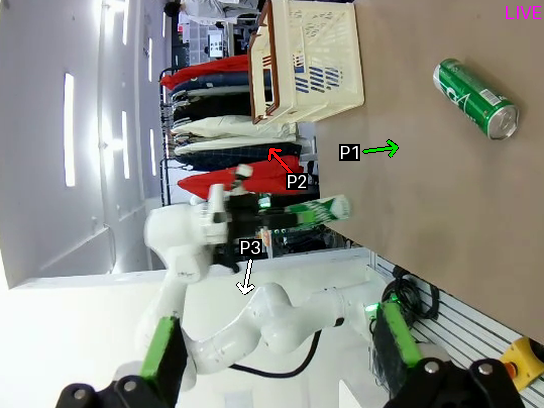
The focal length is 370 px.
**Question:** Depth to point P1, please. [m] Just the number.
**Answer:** 0.67

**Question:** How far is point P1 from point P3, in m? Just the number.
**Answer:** 1.57

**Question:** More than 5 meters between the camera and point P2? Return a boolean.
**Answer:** False

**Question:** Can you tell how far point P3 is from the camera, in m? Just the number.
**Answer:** 2.05

